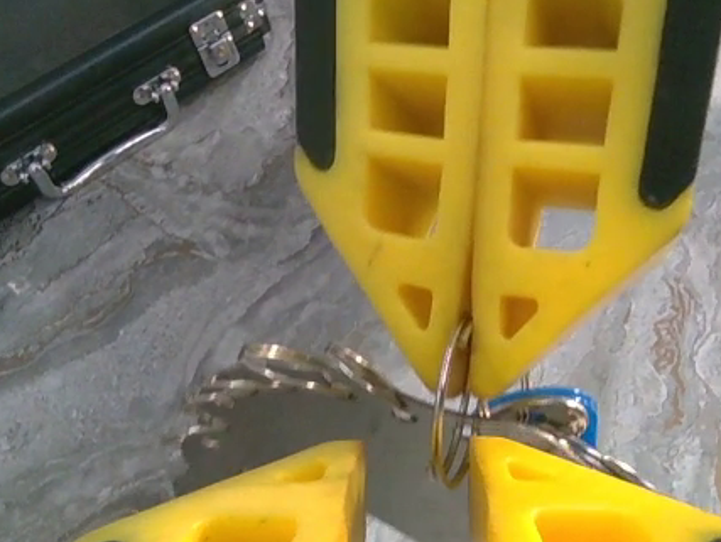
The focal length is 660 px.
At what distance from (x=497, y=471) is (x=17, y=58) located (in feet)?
1.515

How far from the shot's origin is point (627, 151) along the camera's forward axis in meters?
0.073

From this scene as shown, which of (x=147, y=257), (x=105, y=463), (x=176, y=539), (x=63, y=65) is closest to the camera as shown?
(x=176, y=539)

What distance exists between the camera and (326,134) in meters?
0.087

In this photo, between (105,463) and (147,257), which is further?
(147,257)

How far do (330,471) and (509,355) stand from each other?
2.6 cm

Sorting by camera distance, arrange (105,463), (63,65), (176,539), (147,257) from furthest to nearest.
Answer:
1. (63,65)
2. (147,257)
3. (105,463)
4. (176,539)

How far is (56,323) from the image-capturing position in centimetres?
37.1

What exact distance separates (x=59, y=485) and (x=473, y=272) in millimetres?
282

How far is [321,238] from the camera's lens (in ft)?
1.213

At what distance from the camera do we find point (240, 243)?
380 mm

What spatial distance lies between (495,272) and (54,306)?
0.350 metres

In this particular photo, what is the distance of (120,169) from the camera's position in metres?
0.450

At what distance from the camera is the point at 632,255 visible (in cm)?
7.6

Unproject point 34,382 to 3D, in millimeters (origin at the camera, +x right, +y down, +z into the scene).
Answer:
(-164, 56, 347)

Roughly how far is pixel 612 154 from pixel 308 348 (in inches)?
10.20

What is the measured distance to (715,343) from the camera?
0.278 m

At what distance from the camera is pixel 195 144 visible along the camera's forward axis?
17.73 inches

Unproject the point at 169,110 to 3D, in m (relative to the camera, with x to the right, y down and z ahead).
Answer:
(-0.130, -0.110, 0.456)

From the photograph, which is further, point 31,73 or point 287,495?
point 31,73

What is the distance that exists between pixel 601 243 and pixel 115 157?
426mm

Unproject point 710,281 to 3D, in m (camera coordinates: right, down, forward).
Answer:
(0.163, 0.005, 0.298)

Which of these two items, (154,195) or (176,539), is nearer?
(176,539)
